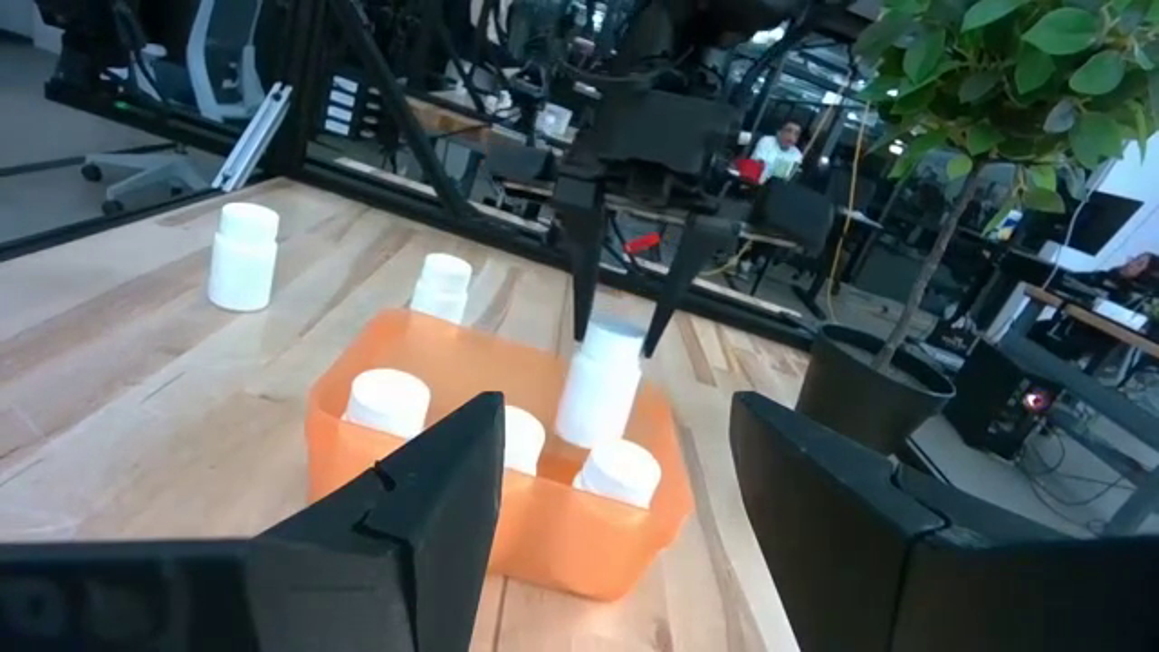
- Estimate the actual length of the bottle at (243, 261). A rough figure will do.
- 0.08 m.
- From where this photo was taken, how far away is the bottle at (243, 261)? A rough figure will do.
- 0.41 m or so.
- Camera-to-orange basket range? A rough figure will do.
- I'd estimate 0.28 m.
